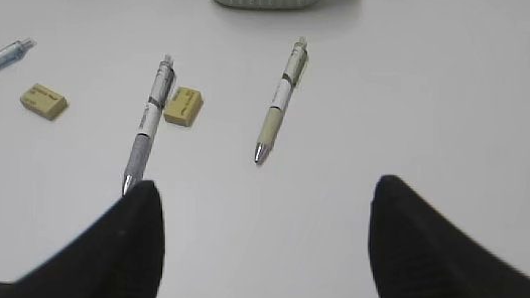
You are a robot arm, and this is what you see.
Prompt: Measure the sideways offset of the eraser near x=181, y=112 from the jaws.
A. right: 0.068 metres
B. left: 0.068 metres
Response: B.

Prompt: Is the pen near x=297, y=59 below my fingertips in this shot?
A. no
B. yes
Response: A.

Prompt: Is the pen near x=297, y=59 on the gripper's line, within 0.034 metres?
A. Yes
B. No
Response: B.

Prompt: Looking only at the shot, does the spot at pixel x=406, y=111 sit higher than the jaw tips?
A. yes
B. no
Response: A.

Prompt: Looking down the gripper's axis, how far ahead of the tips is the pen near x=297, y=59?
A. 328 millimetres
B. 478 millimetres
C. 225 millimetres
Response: A.

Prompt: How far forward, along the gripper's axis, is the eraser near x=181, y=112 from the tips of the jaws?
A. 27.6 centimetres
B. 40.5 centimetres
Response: A.

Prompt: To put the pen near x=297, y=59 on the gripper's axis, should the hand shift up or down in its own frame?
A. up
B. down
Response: B.

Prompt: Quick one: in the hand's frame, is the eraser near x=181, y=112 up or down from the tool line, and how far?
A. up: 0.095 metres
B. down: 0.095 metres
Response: B.

